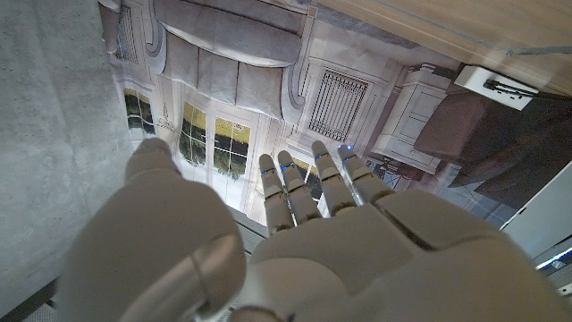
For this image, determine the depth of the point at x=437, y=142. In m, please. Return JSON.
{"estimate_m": 0.603}
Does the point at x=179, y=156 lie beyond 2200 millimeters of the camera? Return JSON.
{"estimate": false}
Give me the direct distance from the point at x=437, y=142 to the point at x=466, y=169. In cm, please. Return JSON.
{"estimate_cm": 11.5}
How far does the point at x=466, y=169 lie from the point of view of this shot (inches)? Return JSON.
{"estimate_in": 23.7}
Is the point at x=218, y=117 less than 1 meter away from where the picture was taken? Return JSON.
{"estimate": true}
